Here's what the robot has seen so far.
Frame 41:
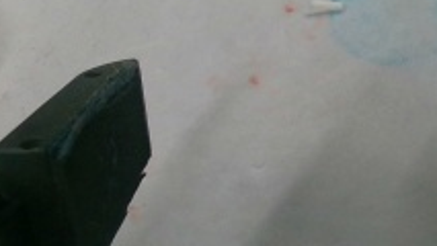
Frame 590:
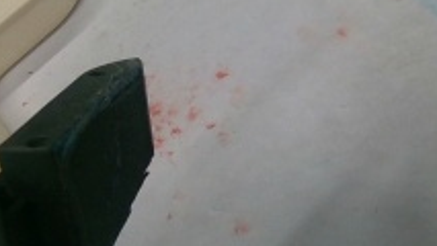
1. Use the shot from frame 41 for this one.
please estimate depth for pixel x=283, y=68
About 14.1 centimetres.
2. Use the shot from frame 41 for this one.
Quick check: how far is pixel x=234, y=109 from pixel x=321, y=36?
That's roughly 3.7 centimetres.
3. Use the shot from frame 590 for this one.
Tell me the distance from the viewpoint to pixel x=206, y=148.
It's about 15.0 centimetres away.
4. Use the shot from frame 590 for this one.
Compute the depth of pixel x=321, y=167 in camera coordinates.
13.0 centimetres.
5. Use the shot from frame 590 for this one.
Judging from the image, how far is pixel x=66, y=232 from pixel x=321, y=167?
Just about 7.7 centimetres.
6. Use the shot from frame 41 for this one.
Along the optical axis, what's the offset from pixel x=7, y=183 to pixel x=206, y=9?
9.2 centimetres behind.
